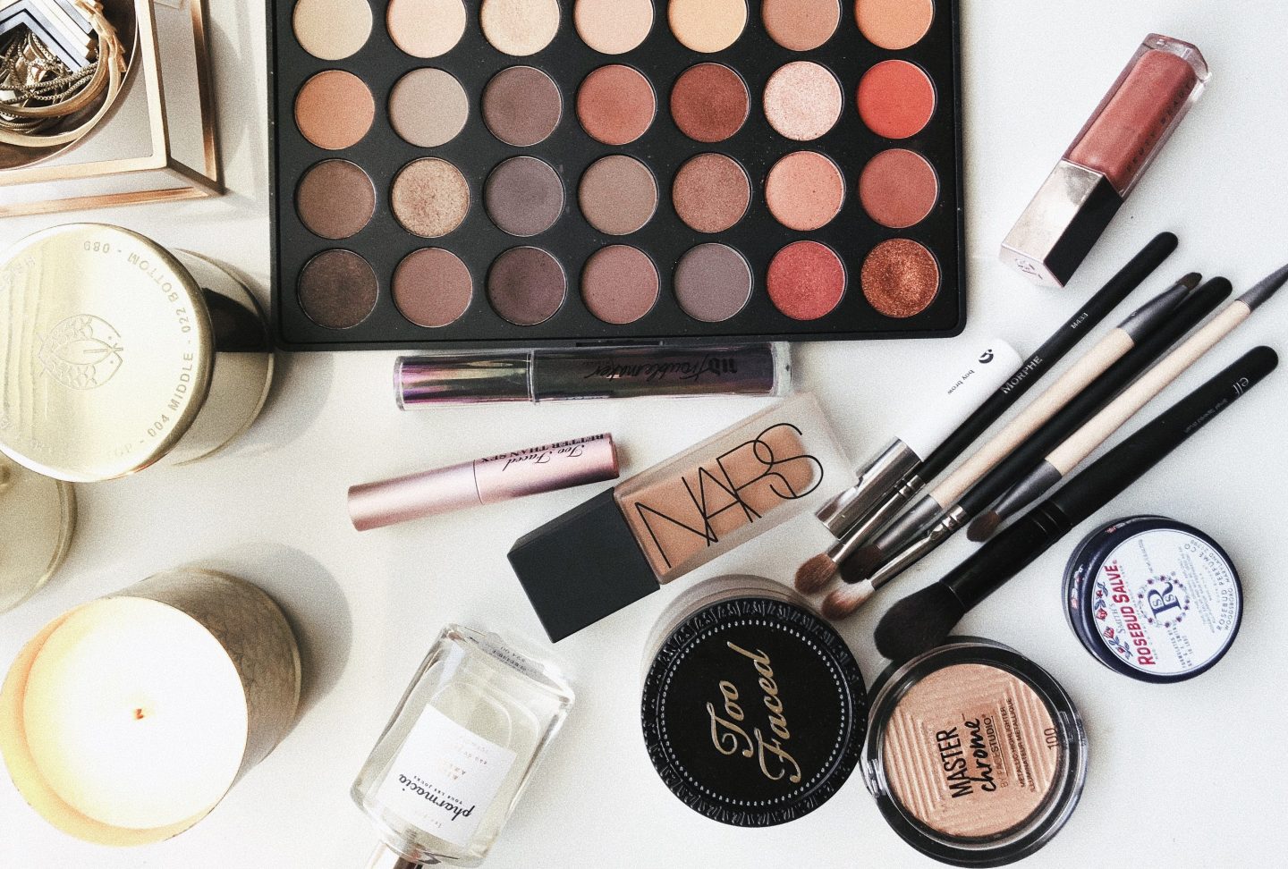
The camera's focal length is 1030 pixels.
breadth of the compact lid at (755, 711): 6.9 centimeters
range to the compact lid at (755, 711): 31.4 centimeters
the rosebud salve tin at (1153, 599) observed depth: 32.9 centimeters
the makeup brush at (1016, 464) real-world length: 16.7 centimeters
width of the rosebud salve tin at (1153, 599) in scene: 5.8 centimeters
